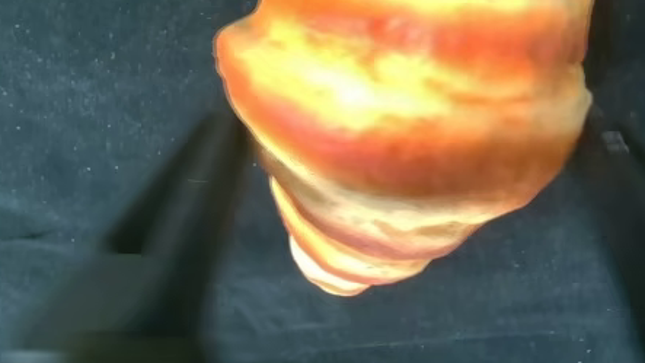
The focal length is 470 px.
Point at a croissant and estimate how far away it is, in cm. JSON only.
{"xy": [398, 61], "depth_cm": 8.2}
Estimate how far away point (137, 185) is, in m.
0.169
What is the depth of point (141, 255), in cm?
7.6
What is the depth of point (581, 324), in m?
0.194
